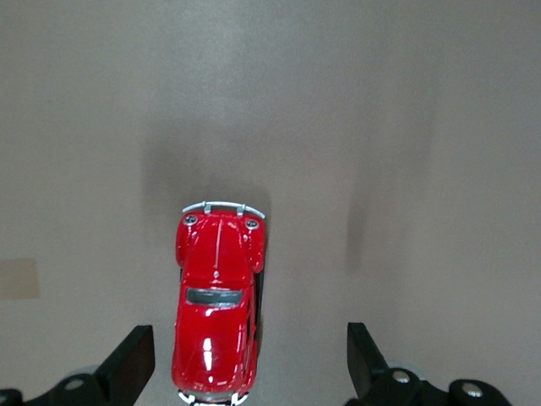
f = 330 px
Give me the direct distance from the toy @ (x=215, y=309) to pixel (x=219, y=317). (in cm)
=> 0.4 cm
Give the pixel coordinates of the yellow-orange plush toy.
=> The camera can't see the yellow-orange plush toy from here.
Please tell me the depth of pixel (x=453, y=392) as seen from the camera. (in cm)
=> 9.5 cm
